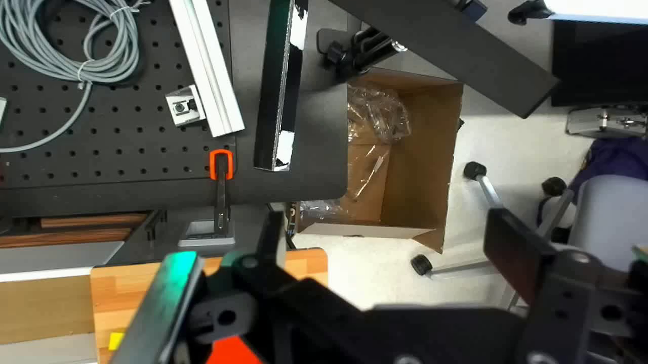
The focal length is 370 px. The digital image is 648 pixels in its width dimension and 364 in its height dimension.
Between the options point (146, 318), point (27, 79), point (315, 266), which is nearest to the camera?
point (146, 318)

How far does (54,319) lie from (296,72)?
0.643 metres

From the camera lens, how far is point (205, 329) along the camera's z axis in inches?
4.37

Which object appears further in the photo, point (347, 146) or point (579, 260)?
point (347, 146)

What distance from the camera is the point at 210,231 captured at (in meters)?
0.790

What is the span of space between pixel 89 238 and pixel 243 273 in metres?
0.812

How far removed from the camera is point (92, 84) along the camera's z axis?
1.398ft

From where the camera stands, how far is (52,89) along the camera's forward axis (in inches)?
16.51

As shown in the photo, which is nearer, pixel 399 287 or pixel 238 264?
pixel 238 264

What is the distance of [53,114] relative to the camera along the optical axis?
0.422 meters

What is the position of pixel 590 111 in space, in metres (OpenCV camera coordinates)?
(0.953, -0.256, 1.331)

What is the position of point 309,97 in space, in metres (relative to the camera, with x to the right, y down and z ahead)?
(-0.020, -0.115, 0.497)

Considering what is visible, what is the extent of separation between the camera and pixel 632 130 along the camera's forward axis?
4.150 ft

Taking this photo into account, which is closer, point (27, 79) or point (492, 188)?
point (27, 79)

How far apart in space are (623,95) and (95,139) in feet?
4.713

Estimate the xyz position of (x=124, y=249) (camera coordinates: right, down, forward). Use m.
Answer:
(-0.366, 0.122, 0.682)

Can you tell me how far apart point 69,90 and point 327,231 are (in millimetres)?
607

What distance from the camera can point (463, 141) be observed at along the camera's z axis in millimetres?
1325

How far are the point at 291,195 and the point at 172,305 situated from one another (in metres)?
0.413

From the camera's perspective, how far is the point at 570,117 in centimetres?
140.2

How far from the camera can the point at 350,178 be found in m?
1.235

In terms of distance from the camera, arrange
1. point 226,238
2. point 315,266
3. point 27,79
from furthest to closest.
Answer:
point 226,238, point 315,266, point 27,79

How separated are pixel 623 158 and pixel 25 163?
1.638m
